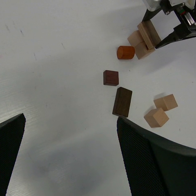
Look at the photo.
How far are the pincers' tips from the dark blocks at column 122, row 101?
20.7 cm

